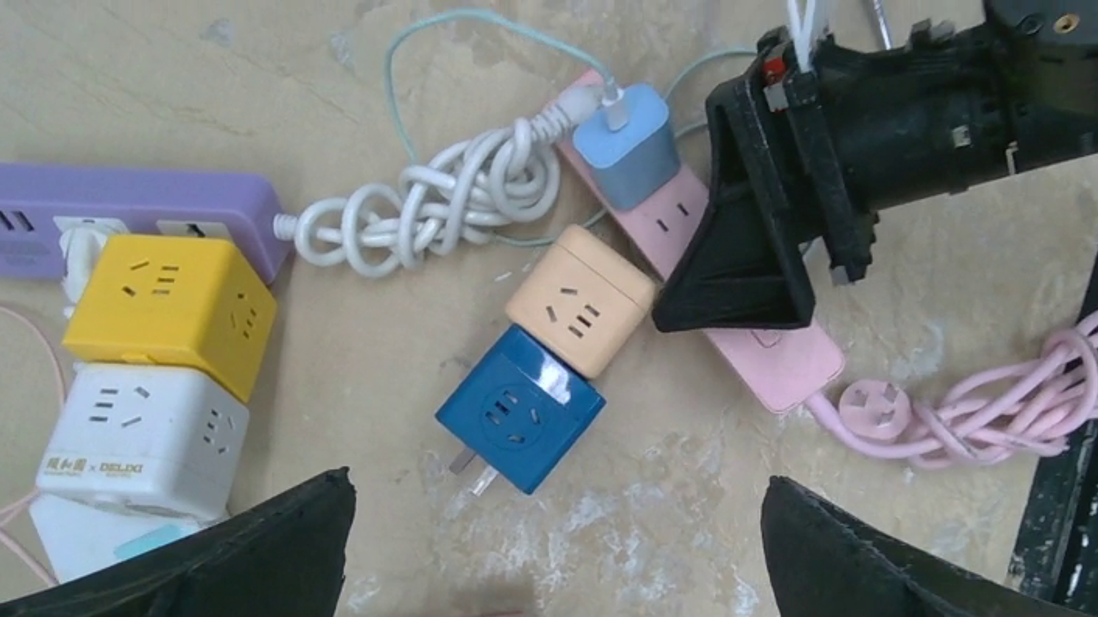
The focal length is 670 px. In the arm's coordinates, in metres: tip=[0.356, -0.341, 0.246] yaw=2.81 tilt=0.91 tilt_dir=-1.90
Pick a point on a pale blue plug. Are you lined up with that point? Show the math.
Pale blue plug: at (630, 156)
Spot straight below the gripper: (575, 451)
Gap right in the picture ≈ 0.025 m
Gap up in the picture ≈ 0.132 m
Picture right, in the arm's axes = (cos(yaw), sin(yaw)) = (cos(2.81), sin(2.81)) = (-0.946, 0.326)
Picture up, in the arm's axes = (-sin(yaw), cos(yaw)) = (-0.326, -0.946)
Move = gap right × picture right + gap up × picture up = 0.025 × (-0.946, 0.326) + 0.132 × (-0.326, -0.946) = (-0.067, -0.117) m
New position = tip + move = (0.356, -0.341) + (-0.067, -0.117) = (0.289, -0.458) m
Distance to move = √((-0.067)² + (-0.117)²) = 0.135 m
Lined up (within 0.02 m)? 0.135 ≥ 0.02, so no
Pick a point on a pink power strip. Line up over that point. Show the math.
Pink power strip: at (787, 364)
Spot straight below the gripper: (575, 451)
Gap right in the picture ≈ 0.100 m
Gap up in the picture ≈ 0.043 m
Picture right, in the arm's axes = (cos(yaw), sin(yaw)) = (cos(2.81), sin(2.81)) = (-0.946, 0.326)
Picture up, in the arm's axes = (-sin(yaw), cos(yaw)) = (-0.326, -0.946)
Move = gap right × picture right + gap up × picture up = 0.100 × (-0.946, 0.326) + 0.043 × (-0.326, -0.946) = (-0.109, -0.008) m
New position = tip + move = (0.356, -0.341) + (-0.109, -0.008) = (0.247, -0.349) m
Distance to move = √((-0.109)² + (-0.008)²) = 0.109 m
Already lined up (within 0.02 m)? 0.109 ≥ 0.02, so no
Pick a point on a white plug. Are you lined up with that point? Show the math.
White plug: at (145, 443)
Spot straight below the gripper: (575, 451)
Gap right in the picture ≈ -0.182 m
Gap up in the picture ≈ 0.006 m
Picture right, in the arm's axes = (cos(yaw), sin(yaw)) = (cos(2.81), sin(2.81)) = (-0.946, 0.326)
Picture up, in the arm's axes = (-sin(yaw), cos(yaw)) = (-0.326, -0.946)
Move = gap right × picture right + gap up × picture up = -0.182 × (-0.946, 0.326) + 0.006 × (-0.326, -0.946) = (0.170, -0.065) m
New position = tip + move = (0.356, -0.341) + (0.170, -0.065) = (0.526, -0.406) m
Distance to move = √(0.170² + (-0.065)²) = 0.182 m
Lined up (within 0.02 m)? 0.182 ≥ 0.02, so no
